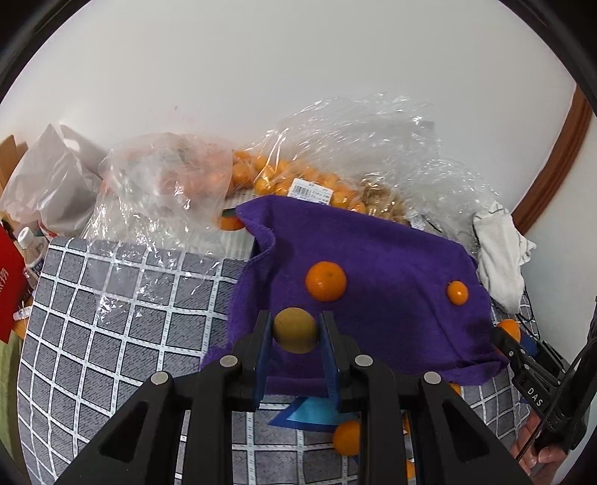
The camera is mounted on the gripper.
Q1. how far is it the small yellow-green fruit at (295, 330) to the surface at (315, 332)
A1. 1.1cm.

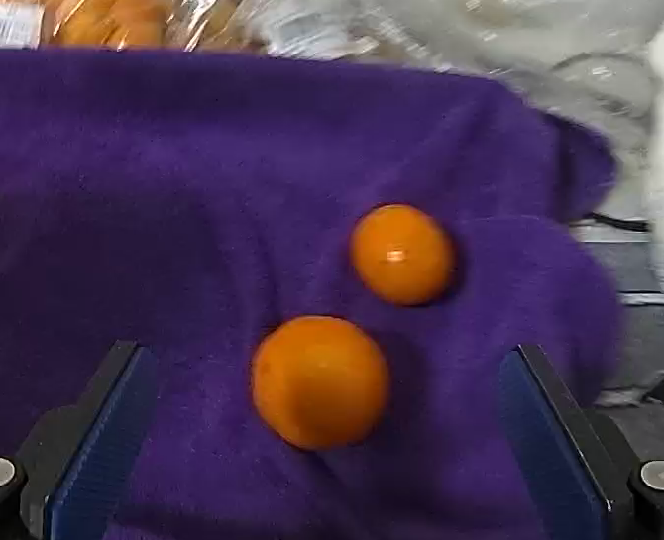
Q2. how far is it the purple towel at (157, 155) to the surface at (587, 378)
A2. 19.8cm.

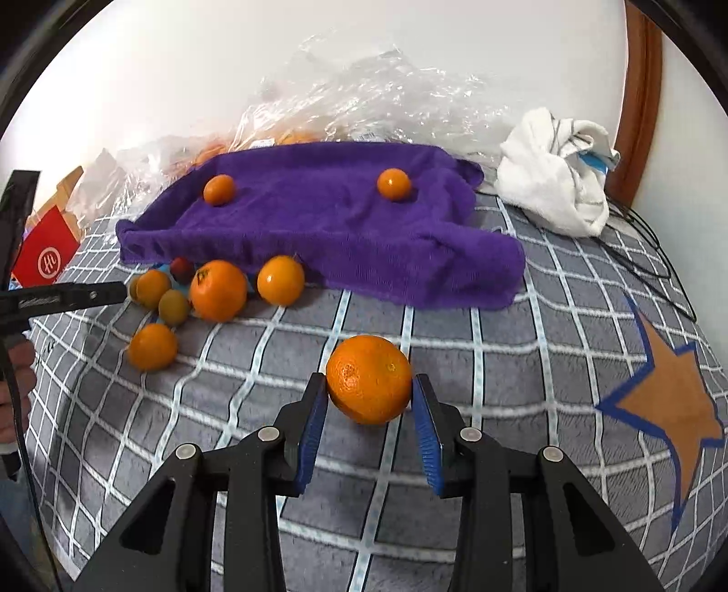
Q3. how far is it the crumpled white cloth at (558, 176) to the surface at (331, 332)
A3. 23.9cm.

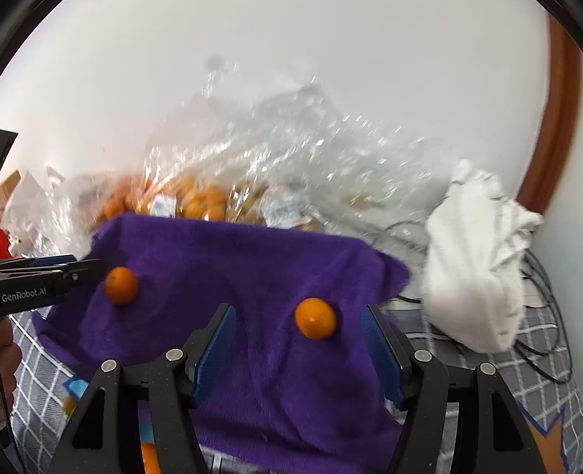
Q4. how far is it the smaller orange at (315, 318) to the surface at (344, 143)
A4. 20.6cm.

